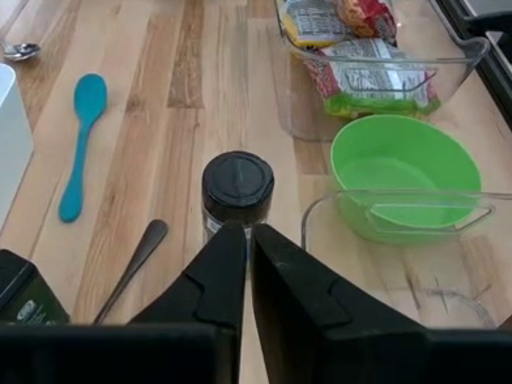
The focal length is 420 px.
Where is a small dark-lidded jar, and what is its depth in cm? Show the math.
Position in the image: (238, 186)
Opposite edges: (201, 196), (271, 190)
Apparent size = √((271 − 201)² + (196 − 190)²) = 70 px
Physical size ≈ 4.2 cm
Distance from the camera = focal length × physical size ÷ apparent size = 420 × 4.2 ÷ 70 = 25.2 cm
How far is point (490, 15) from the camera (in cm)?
52.1
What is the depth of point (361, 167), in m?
0.392
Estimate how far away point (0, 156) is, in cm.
33.9
